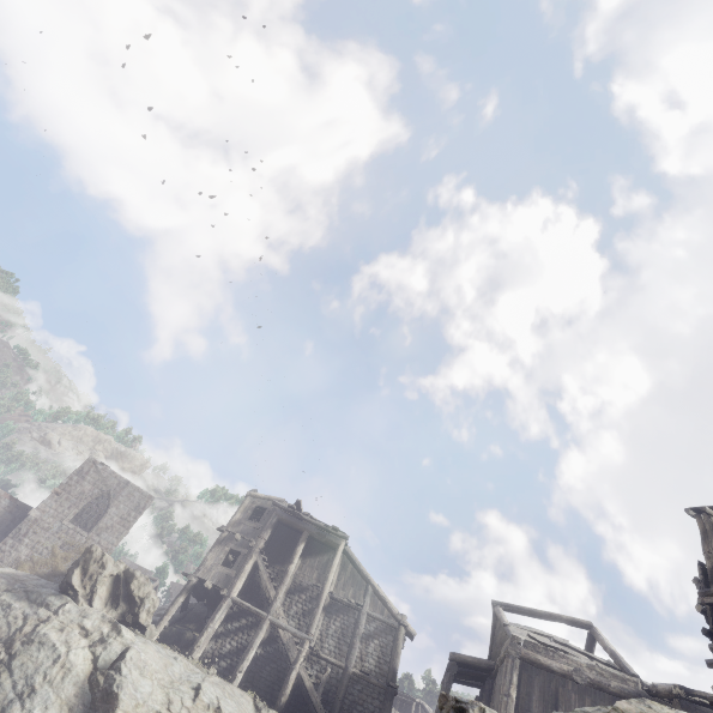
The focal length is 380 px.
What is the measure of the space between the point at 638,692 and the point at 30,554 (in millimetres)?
34820

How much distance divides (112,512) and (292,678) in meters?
19.3

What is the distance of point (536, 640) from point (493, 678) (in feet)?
15.0

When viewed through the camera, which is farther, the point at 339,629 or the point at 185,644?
the point at 339,629

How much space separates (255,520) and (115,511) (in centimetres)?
1133

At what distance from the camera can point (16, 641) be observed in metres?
14.1

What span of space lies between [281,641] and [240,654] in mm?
2165

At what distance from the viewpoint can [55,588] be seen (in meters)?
17.4

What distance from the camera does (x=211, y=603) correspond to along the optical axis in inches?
913

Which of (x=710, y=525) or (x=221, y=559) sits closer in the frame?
(x=710, y=525)

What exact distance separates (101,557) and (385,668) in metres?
15.9

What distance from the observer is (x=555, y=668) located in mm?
15705

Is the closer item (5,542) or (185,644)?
(185,644)

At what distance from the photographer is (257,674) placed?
20.3 metres

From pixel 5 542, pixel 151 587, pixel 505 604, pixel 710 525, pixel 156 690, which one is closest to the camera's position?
pixel 710 525

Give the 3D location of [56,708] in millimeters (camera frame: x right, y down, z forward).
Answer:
(-9627, 11389, 12532)

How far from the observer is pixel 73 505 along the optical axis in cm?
2857

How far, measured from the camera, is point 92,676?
13.4 meters

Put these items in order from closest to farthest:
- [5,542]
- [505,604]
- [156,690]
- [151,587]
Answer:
[156,690], [151,587], [505,604], [5,542]

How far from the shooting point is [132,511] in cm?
3027

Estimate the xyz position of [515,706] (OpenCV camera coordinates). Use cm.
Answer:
(629, 1384, 1500)

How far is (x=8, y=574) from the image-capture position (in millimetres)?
17405

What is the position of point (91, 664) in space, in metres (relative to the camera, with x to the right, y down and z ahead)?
(-9.49, 11.11, 13.95)
